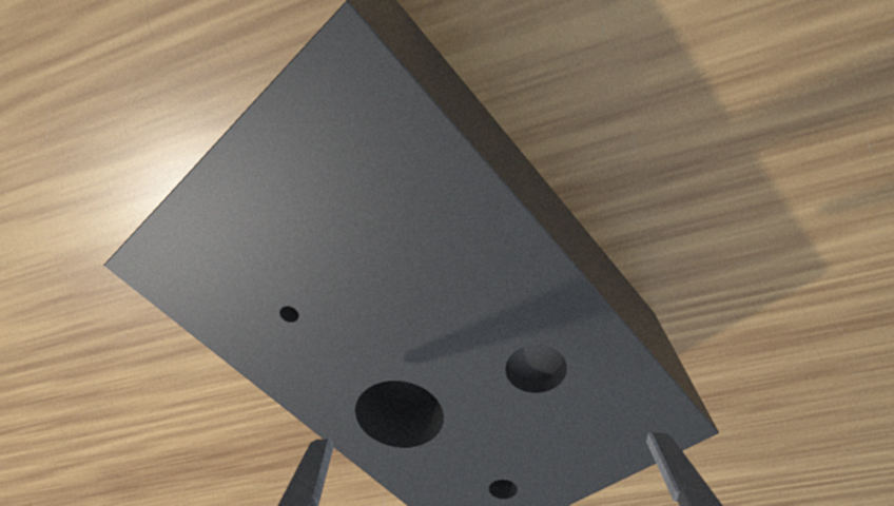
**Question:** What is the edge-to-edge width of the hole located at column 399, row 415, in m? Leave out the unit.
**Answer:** 0.034

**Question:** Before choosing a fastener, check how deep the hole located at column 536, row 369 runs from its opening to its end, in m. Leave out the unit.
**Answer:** 0.008

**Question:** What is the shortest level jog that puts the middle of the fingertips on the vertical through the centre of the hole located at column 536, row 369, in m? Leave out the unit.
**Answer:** 0.018

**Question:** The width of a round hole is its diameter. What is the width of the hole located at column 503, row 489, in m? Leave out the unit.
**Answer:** 0.012

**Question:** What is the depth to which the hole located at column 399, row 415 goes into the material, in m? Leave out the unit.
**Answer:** 0.026

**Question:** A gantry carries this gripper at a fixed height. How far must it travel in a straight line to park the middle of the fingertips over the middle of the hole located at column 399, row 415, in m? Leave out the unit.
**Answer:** 0.037

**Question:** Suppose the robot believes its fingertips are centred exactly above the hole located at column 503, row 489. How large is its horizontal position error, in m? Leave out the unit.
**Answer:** 0.055

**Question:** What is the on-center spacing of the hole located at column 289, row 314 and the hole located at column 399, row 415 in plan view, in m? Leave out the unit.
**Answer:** 0.057

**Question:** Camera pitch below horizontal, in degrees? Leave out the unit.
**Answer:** 63

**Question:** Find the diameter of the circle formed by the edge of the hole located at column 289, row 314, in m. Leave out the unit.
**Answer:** 0.007

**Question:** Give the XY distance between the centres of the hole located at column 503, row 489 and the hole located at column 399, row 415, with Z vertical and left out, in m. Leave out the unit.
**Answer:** 0.055

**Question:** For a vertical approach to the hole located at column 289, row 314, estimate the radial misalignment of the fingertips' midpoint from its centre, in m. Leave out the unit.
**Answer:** 0.074

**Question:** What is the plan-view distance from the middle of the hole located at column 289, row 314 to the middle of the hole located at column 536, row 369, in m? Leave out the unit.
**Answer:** 0.087

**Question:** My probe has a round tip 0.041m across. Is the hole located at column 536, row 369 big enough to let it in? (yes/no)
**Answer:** No.

